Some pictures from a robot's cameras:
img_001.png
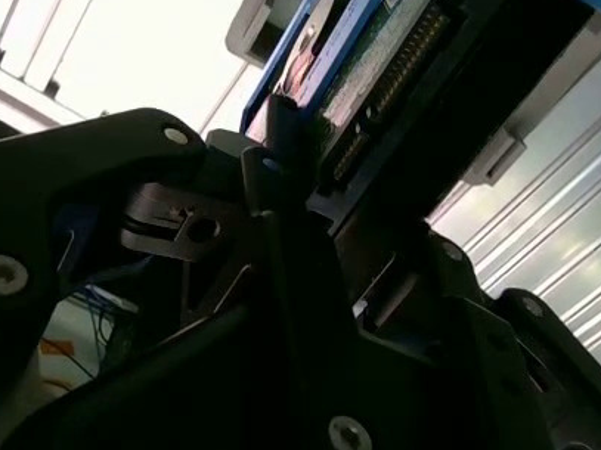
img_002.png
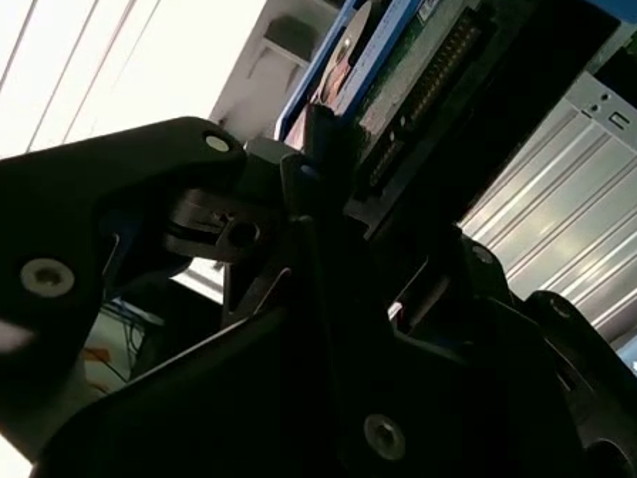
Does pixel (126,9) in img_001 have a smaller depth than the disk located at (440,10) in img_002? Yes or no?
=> No.
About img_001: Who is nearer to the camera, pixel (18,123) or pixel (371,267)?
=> Pixel (371,267).
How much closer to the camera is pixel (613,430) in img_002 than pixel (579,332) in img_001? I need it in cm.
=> 40.8 centimetres.
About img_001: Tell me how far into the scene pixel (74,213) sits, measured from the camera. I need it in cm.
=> Roughly 9.4 centimetres.
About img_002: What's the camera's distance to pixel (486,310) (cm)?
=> Roughly 10.2 centimetres.
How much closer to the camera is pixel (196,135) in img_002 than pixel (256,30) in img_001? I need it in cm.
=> 21.5 centimetres.
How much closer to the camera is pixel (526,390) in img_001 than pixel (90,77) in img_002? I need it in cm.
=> 36.7 centimetres.
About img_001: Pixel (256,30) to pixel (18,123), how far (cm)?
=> Roughly 19.2 centimetres.
